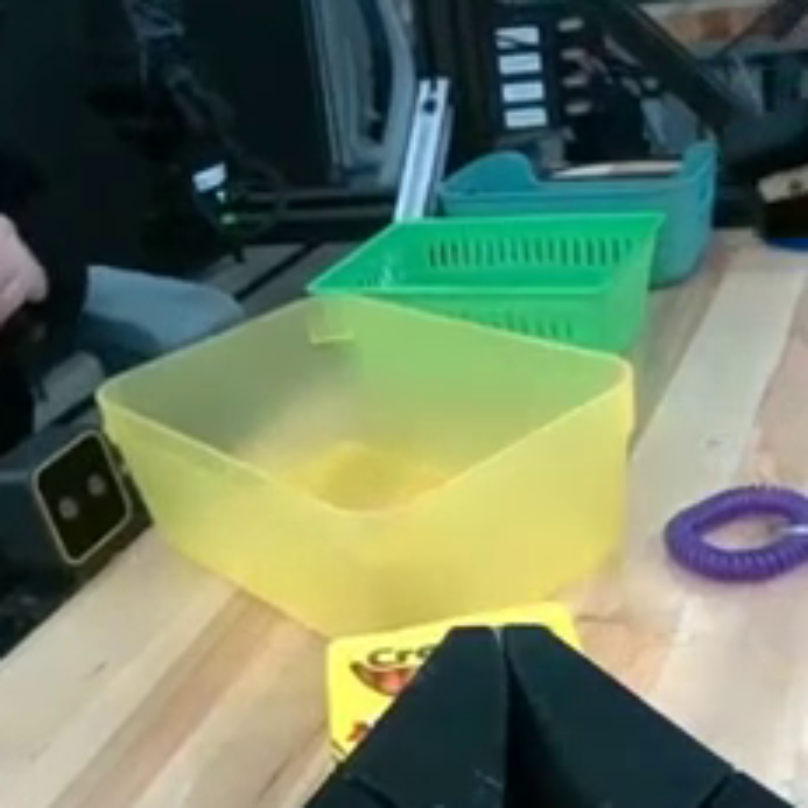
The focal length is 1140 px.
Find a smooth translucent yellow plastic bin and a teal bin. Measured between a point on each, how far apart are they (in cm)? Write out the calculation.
Smooth translucent yellow plastic bin: at (372, 445), depth ≈ 50.9 cm
Teal bin: at (498, 187), depth ≈ 72.3 cm
Gap across the image ≈ 19.0 cm
Depth gap = 72.3 − 50.9 = 21.4 cm
Distance = √(gap across the image² + depth gap²) = √(19.0² + 21.4²) = 28.6 cm
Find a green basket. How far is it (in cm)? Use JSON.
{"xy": [529, 295], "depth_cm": 50.4}
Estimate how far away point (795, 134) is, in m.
0.427
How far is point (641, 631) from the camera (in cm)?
36.7
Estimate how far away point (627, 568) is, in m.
0.401
